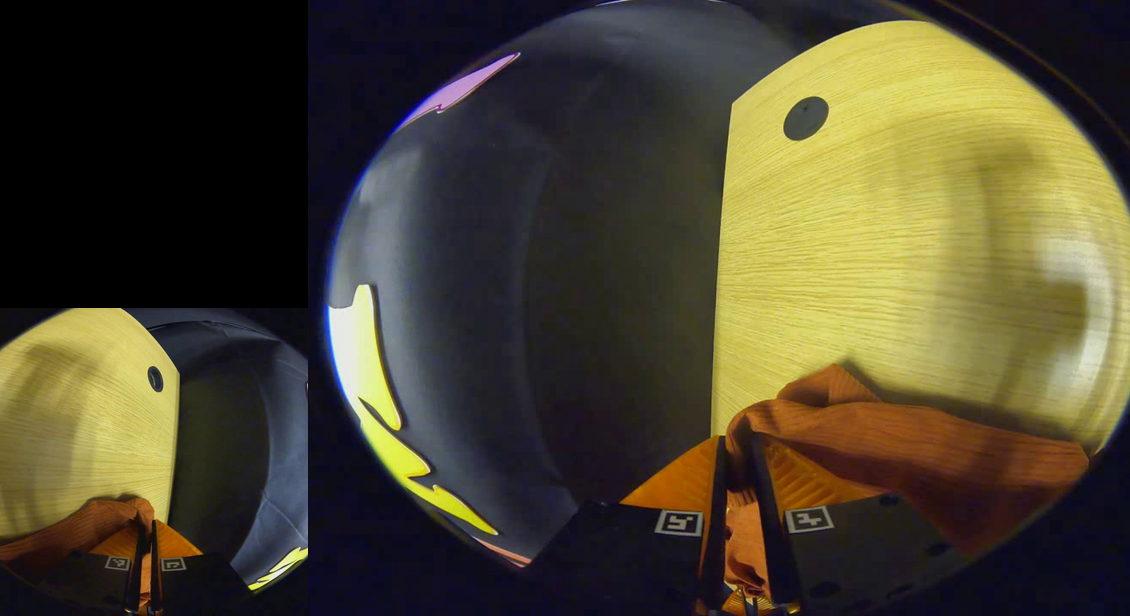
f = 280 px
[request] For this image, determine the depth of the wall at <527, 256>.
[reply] 8.0 inches
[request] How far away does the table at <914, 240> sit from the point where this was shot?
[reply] 4.0 inches
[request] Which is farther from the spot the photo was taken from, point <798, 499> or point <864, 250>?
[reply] point <864, 250>
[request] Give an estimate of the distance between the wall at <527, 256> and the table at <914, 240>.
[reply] 11.1 inches
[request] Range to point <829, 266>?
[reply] 6.2 inches
